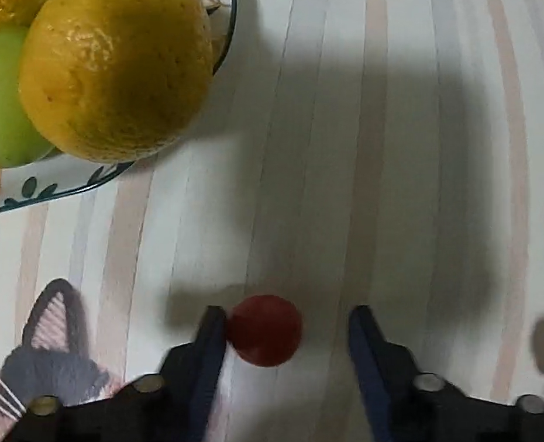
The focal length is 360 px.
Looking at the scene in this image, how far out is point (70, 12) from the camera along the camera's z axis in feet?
0.214

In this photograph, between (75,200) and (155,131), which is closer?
(155,131)

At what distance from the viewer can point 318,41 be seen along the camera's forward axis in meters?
0.155

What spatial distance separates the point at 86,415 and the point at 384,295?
0.384 feet

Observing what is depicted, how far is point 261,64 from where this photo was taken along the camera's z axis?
0.498 feet

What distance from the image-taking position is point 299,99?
0.150 meters

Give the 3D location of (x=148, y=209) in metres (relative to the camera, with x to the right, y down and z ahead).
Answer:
(-0.050, -0.005, 0.140)

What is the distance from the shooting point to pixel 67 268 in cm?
13.5

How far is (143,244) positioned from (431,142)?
0.134m

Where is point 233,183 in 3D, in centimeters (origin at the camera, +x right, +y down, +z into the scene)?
(-1.6, -1.5, 14.4)

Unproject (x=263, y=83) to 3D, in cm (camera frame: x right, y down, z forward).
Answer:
(-0.4, -6.0, 15.0)

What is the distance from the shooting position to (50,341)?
0.130 metres

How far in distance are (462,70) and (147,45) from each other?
162 mm

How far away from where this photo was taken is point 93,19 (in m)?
0.065

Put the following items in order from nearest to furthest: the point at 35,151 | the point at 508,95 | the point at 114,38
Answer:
the point at 114,38 → the point at 35,151 → the point at 508,95

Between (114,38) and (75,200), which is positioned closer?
(114,38)

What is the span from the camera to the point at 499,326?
0.465 ft

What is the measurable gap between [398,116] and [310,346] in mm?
108

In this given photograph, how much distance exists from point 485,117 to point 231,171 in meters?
0.131

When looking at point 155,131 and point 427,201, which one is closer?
point 155,131

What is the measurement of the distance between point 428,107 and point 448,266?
0.076 metres

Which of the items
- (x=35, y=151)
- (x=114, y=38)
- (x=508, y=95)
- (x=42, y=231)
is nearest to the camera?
(x=114, y=38)

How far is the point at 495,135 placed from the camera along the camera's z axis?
0.509ft
